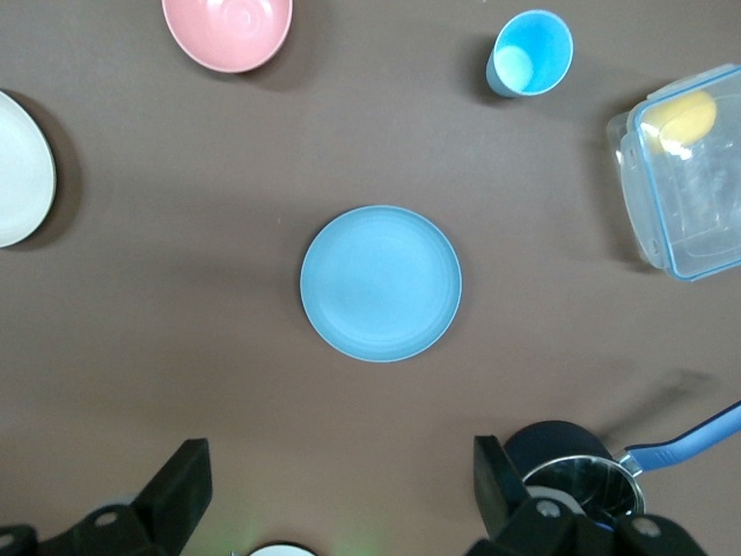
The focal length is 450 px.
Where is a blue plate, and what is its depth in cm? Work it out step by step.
Position in the image: (382, 283)
Edge pixels: (325, 227), (436, 339)
Apparent size = sqrt((436 - 325)^2 + (339 - 227)^2) = 158 px
Real size ≈ 20.1 cm
Distance = focal length * real size / apparent size = 450 * 20.1 / 158 = 57.2 cm
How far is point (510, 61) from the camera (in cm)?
51.2
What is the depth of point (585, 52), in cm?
51.0
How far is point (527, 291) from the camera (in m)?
0.576
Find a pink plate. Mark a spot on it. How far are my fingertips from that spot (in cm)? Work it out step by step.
Where the fingertips would meet: at (343, 442), depth ≈ 16.4 cm
Pink plate: at (229, 35), depth ≈ 50.9 cm
Forward = object depth - fingertip depth = 50.9 - 16.4 = 34.5 cm
Right of the fingertips ≈ -15.4 cm
Down from the fingertips ≈ -34.0 cm
Distance = sqrt(forward^2 + right^2 + down^2) = sqrt(34.5^2 + (-15.4)^2 + (-34.0)^2) = 50.8 cm
